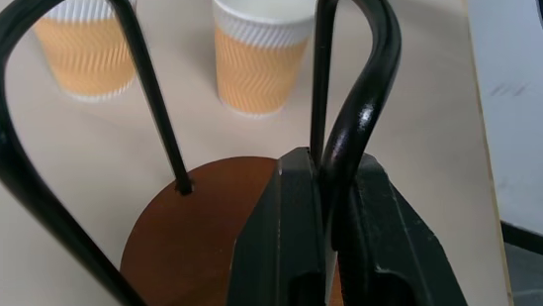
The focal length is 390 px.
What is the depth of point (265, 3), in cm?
28.0
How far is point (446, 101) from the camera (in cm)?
32.7
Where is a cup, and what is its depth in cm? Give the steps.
Location: (263, 6)
Endpoints: (216, 42), (307, 42)
Size in pixels = 307 - 216 = 91 px
True size ≈ 5.9 cm
Depth = focal length * true size / size in pixels = 390 * 5.9 / 91 = 25.3 cm
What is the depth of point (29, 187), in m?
0.072
